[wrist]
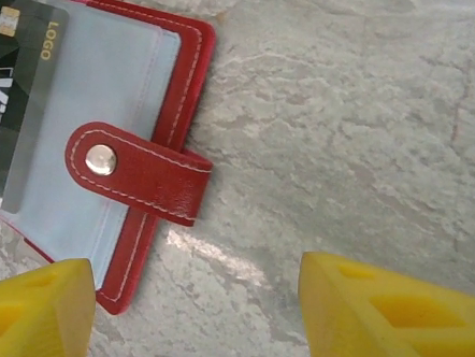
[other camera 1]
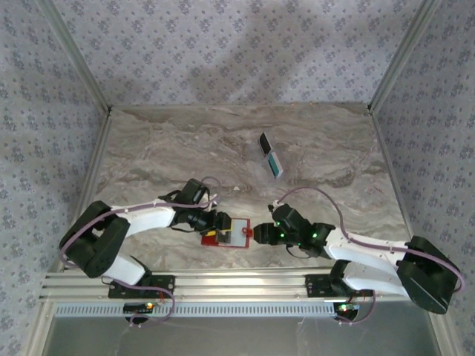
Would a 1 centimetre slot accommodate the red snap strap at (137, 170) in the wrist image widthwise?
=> no
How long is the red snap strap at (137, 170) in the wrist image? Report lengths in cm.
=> 4.5 centimetres
